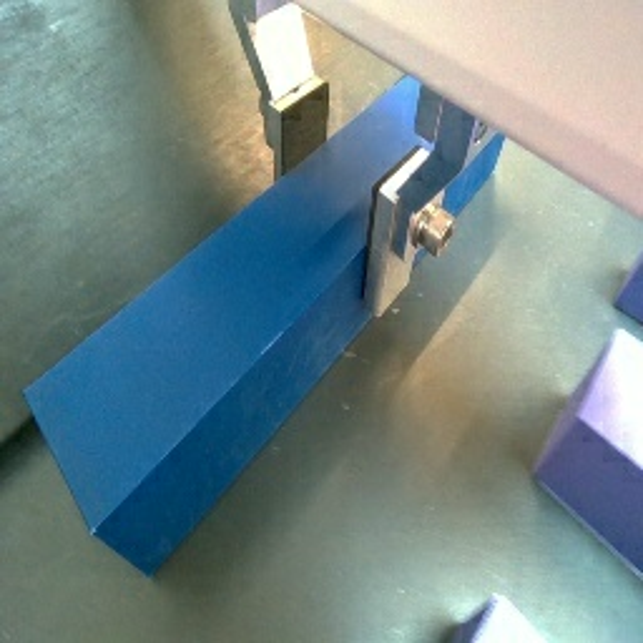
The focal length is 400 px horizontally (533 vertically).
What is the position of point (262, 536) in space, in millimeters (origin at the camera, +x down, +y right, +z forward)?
(48, -16, 119)

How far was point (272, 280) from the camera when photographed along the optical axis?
0.127 meters

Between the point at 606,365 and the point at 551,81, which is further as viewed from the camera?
the point at 606,365

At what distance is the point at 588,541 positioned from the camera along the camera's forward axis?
4.55 inches

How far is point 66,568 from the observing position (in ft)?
0.378

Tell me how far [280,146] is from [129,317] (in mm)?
74

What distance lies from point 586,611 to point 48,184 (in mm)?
195

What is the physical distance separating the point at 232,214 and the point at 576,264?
0.150 metres

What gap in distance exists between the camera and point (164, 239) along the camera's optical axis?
155mm

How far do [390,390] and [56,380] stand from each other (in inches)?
4.11

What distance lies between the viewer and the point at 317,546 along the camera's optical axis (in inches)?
4.60

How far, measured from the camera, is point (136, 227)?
150 millimetres

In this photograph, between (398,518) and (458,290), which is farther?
(458,290)

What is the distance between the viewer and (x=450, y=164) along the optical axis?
115 millimetres

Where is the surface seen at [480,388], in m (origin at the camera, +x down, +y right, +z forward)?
(0.017, 0.060, 0.141)

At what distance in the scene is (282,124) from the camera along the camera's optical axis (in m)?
0.145

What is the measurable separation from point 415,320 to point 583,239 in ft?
0.289

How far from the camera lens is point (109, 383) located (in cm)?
10.7

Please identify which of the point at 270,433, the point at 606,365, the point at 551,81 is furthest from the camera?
the point at 270,433

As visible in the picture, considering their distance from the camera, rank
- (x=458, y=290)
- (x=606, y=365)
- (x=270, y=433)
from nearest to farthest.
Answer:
1. (x=606, y=365)
2. (x=270, y=433)
3. (x=458, y=290)

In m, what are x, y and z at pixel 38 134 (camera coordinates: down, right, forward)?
(-0.050, -0.095, 0.135)

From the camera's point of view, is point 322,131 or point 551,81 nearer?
point 551,81
